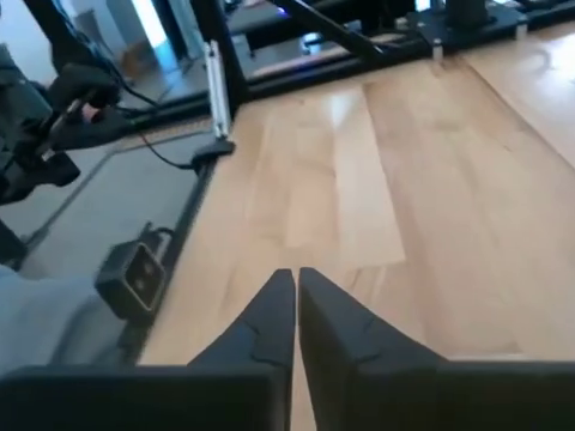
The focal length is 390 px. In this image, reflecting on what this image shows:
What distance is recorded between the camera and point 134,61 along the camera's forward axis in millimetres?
4636

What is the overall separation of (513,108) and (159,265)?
38.3 cm

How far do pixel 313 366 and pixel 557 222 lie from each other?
10.48 inches

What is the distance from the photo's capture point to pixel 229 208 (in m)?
0.402

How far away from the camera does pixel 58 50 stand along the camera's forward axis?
1.887 feet

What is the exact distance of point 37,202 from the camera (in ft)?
8.931

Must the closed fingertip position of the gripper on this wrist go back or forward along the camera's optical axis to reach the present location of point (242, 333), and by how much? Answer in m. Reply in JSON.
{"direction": "back", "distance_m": 0.043}

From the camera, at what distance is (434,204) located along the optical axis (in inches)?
12.94

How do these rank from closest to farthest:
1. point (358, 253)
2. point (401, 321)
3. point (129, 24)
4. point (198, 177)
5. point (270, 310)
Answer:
point (270, 310)
point (401, 321)
point (358, 253)
point (198, 177)
point (129, 24)

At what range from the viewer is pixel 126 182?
2.575 meters

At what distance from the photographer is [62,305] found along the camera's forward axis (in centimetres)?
54.2

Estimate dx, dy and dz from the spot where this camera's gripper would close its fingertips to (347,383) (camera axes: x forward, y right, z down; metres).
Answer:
(-0.044, 0.008, 0.009)

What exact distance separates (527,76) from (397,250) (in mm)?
314

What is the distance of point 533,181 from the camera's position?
12.59 inches

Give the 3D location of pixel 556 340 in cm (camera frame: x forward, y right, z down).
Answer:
(21.7, 14.3, 6.7)

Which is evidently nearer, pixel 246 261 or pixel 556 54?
pixel 246 261

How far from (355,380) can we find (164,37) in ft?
17.986

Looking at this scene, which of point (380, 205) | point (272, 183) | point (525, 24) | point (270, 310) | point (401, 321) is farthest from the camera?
point (525, 24)

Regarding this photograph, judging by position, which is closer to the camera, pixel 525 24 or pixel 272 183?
pixel 272 183

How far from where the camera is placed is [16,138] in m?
0.373

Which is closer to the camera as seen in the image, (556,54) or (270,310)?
(270,310)

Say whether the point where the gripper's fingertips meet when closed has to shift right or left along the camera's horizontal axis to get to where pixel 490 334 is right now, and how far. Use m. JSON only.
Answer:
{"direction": "right", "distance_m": 0.112}

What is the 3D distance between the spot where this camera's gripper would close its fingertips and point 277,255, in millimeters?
218

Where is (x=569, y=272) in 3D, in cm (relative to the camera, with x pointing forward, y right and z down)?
(24.8, 17.1, 3.5)

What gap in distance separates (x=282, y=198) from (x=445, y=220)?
15.4 cm

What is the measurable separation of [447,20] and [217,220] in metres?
0.480

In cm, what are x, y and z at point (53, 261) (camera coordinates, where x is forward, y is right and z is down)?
(201.2, -126.9, 25.0)
